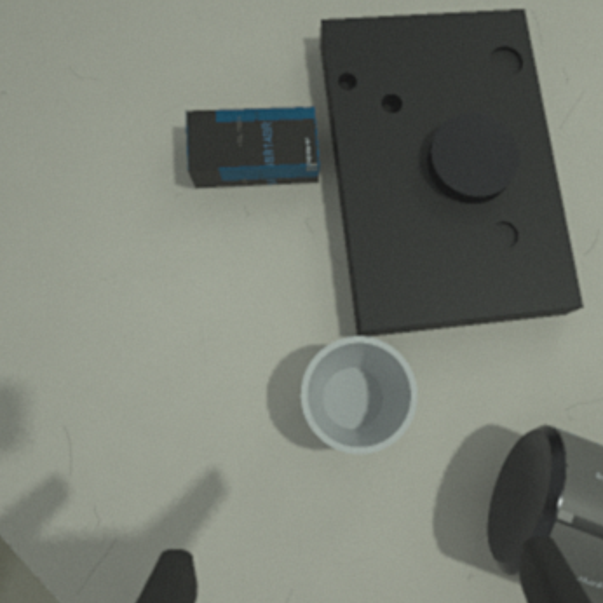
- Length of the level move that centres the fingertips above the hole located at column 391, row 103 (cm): 21.5
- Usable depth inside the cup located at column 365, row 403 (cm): 3.8
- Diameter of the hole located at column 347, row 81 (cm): 1.1
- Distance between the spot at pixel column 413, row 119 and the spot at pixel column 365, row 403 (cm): 16.4
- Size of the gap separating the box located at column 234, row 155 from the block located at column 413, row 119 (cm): 1.0
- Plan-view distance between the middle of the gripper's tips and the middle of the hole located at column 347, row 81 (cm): 22.5
